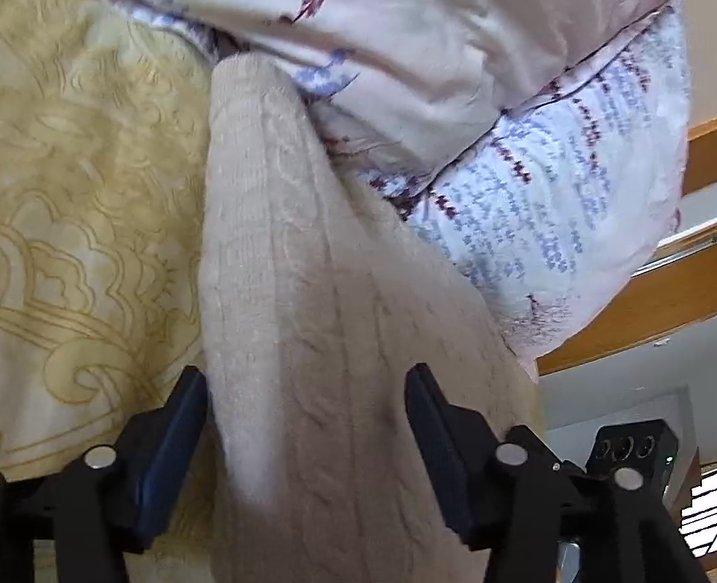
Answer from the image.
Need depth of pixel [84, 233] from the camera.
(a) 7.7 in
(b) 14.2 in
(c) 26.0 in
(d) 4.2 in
(d) 4.2 in
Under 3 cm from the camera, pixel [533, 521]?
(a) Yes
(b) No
(b) No
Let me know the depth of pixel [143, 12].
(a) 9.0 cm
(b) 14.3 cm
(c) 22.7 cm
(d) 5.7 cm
(b) 14.3 cm
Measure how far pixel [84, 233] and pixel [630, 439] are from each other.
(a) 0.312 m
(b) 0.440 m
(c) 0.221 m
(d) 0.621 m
(b) 0.440 m
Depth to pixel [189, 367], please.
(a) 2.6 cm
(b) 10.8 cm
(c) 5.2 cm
(b) 10.8 cm
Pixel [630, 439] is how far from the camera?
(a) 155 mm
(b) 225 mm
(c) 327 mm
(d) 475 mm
(c) 327 mm
